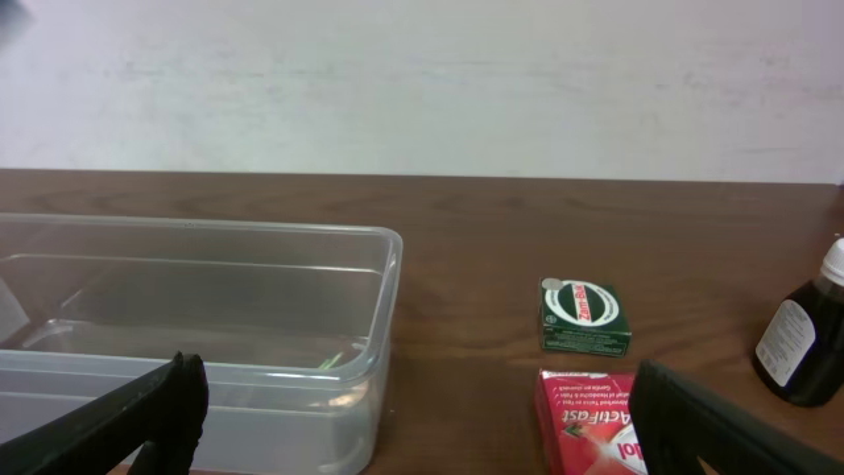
Along the tool axis, the red box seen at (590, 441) sits beyond the tool tip by 0.09 m.
Along the tool axis, the small dark bottle sits beyond the tool tip by 0.14 m.
Along the tool axis, the white cap sits beyond the tool tip by 0.15 m.
Along the tool axis, the container seen at (265, 296) sits beyond the tool tip by 0.20 m.
Along the tool axis, the green pack sits beyond the tool tip by 0.20 m.
